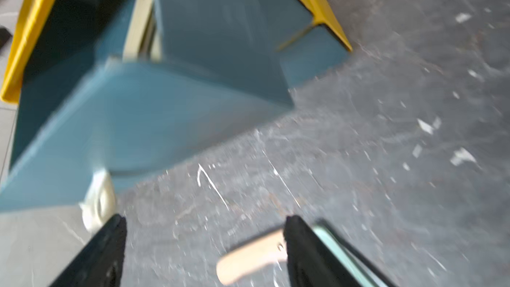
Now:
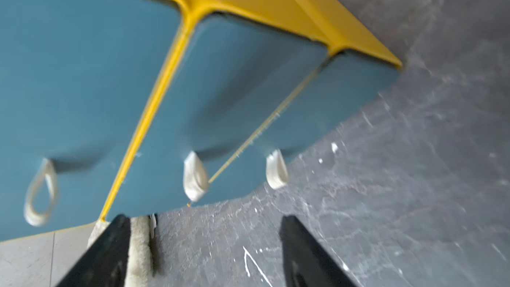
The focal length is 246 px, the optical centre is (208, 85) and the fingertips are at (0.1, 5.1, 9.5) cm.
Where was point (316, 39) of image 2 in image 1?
[308, 8]
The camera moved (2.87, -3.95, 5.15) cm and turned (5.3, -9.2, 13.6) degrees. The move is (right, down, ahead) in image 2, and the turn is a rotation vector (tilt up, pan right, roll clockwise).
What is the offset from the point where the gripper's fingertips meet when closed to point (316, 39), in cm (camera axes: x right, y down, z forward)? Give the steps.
Match in image 1: (308, 8)
Lens distortion: small, but non-square pixels can throw off triangulation
Depth by eye ≈ 10.8 cm
Right of the camera = (x - centre x) × depth / focal length = (316 - 208) × 10.8 / 246 = 4.7 cm
Down from the camera = (y - centre y) × depth / focal length = (39 - 85) × 10.8 / 246 = -2.0 cm
From the fingertips = (right, down, depth) - fingertips = (4.7, -2.0, 10.8) - (0.1, 5.1, 9.5) = (4.6, -7.1, 1.3) cm
If I closed now, would that point be between the fingertips? no
